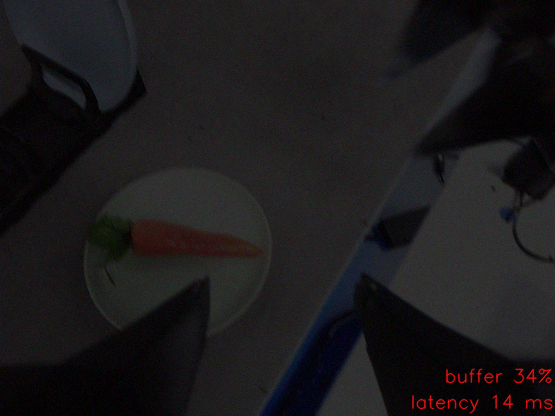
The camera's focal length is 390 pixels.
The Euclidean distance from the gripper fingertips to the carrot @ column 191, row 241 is 0.31 m.
